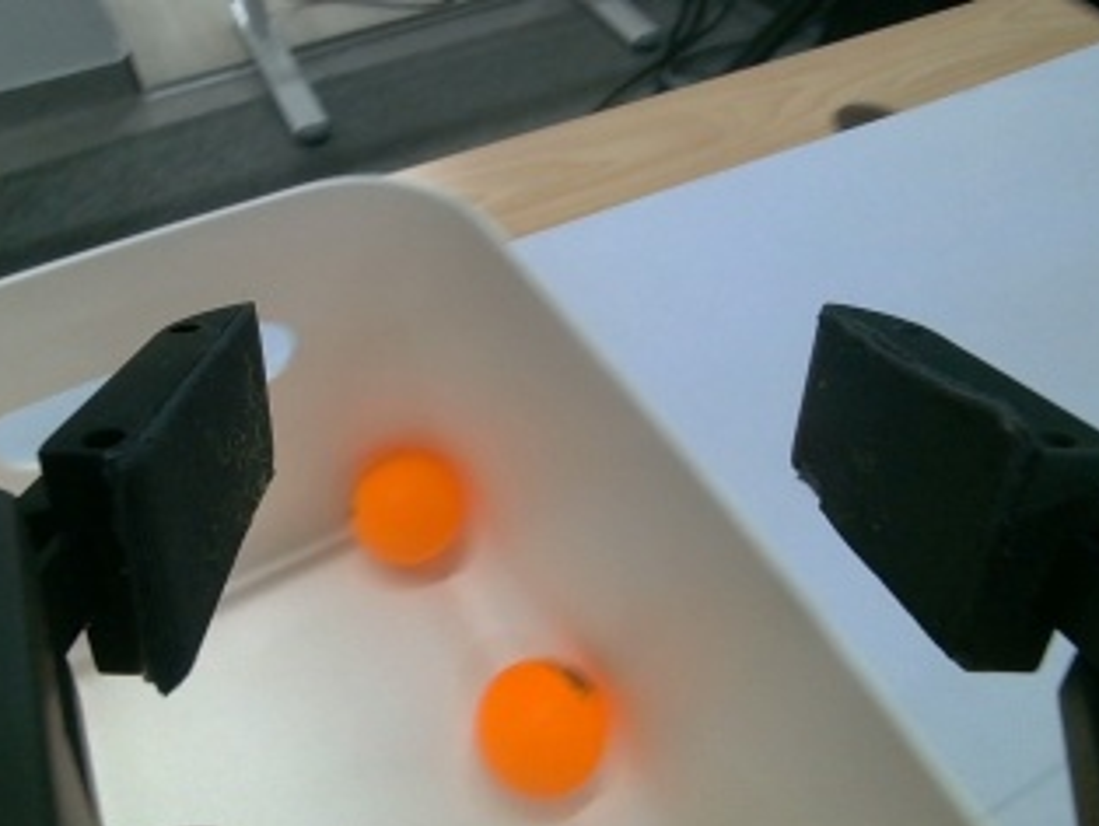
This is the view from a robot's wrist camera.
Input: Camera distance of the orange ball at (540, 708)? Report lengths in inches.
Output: ~9.3in
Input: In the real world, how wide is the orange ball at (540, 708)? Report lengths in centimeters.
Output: ~4.1cm
